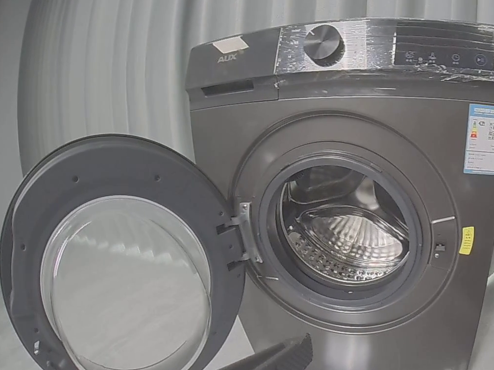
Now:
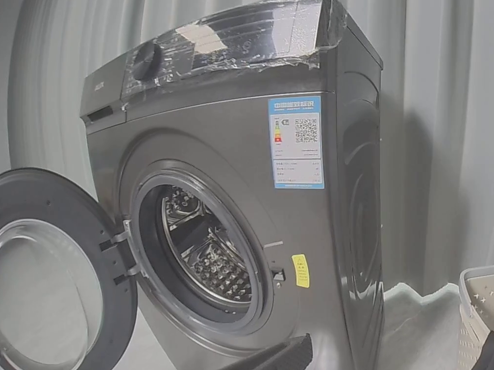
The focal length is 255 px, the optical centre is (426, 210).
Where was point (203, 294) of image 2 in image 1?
[319, 277]
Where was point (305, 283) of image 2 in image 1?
[466, 251]
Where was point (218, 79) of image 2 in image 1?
[421, 78]
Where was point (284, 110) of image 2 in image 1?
[482, 114]
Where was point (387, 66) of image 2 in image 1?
hidden
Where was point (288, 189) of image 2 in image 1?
[474, 174]
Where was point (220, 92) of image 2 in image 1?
[422, 89]
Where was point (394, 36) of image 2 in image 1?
hidden
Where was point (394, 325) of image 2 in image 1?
hidden
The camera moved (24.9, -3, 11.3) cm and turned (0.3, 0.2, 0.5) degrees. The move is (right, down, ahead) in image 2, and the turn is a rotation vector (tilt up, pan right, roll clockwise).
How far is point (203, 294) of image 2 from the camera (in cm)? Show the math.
In image 1: (319, 277)
Lens distortion: too large to triangulate
Estimated depth ≈ 44.2 cm
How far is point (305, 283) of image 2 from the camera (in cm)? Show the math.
In image 1: (466, 251)
Lens distortion: too large to triangulate
Estimated depth ≈ 34.3 cm
